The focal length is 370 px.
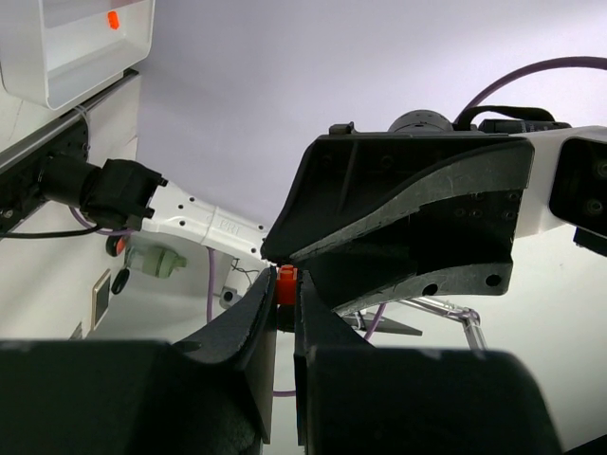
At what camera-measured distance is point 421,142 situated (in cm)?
16.8

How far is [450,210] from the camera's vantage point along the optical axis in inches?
7.40

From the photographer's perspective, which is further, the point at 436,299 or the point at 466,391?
the point at 436,299

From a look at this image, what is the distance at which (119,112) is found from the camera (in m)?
0.64

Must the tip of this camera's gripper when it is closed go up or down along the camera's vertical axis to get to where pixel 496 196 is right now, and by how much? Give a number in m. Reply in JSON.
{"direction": "up", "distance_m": 0.034}

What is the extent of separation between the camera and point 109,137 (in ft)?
2.09

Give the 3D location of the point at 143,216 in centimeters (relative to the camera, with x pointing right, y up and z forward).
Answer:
(-19.8, 1.7, 46.2)

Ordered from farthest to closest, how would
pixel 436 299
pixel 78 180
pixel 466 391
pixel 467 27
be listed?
pixel 436 299
pixel 467 27
pixel 78 180
pixel 466 391

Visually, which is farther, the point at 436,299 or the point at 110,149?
the point at 436,299

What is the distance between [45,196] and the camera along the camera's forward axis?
479 millimetres

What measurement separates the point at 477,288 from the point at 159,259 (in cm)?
95.2

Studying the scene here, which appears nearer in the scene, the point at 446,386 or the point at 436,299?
the point at 446,386

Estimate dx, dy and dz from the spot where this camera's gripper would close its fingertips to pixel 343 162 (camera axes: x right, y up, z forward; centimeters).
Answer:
(2.6, 5.0, 2.9)

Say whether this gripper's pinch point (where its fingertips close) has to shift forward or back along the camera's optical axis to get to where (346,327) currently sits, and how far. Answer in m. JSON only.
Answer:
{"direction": "back", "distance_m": 0.062}

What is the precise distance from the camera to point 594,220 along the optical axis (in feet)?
0.56

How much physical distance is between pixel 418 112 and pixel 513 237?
0.14 metres

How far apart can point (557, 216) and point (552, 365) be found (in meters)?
1.19

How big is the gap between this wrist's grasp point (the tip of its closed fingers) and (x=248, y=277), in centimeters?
71.9

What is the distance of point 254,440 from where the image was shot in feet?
0.23

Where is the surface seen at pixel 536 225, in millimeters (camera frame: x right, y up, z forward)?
(122, 2, 191)

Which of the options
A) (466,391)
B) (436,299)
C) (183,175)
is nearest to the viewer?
(466,391)

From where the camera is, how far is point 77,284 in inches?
29.24

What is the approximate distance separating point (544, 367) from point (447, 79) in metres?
0.96

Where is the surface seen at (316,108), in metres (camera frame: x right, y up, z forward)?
(0.026, 0.227, 0.694)

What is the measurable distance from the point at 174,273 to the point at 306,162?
95.4 cm

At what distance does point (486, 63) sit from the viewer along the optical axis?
2.046ft

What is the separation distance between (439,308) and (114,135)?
0.84 meters
